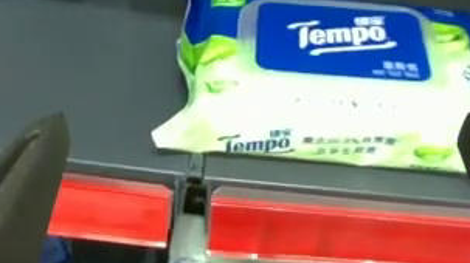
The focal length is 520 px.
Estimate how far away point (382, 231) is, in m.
0.30
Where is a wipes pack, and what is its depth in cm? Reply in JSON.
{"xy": [332, 79], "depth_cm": 27.8}
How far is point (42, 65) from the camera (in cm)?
33.3
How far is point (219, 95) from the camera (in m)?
0.28
